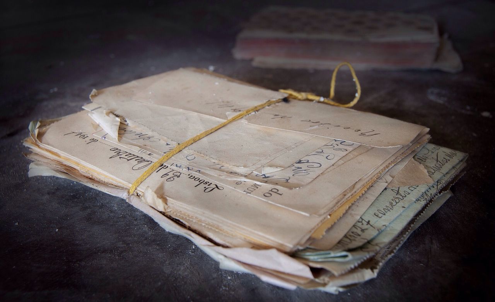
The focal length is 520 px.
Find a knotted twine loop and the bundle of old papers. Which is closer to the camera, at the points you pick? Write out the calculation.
Knotted twine loop: pixel (249, 111), depth ≈ 25.7 cm
Bundle of old papers: pixel (256, 173), depth ≈ 21.7 cm
Compare the depths: 21.7 < 25.7
Closer: bundle of old papers
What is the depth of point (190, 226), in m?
0.21
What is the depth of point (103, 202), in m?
0.25
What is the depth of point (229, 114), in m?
0.25
